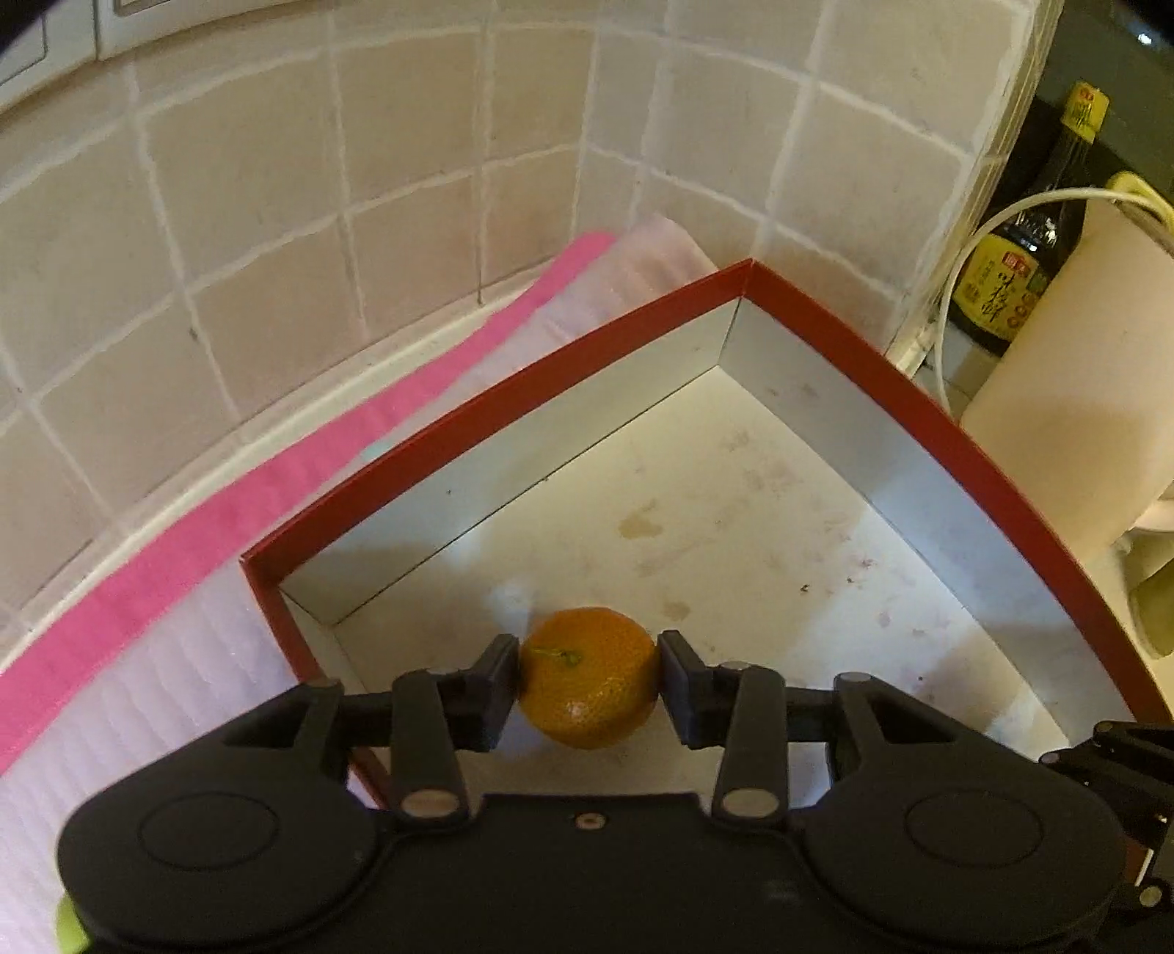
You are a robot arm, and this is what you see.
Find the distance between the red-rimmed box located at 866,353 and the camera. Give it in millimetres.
~189mm.
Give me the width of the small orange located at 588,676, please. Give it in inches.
~1.3in.
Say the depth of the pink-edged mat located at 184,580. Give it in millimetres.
~176mm.
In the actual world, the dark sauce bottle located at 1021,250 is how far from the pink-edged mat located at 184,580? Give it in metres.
~0.576m.
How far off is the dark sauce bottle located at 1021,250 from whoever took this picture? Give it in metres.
~0.297m.
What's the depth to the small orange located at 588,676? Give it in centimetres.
~12.5cm.
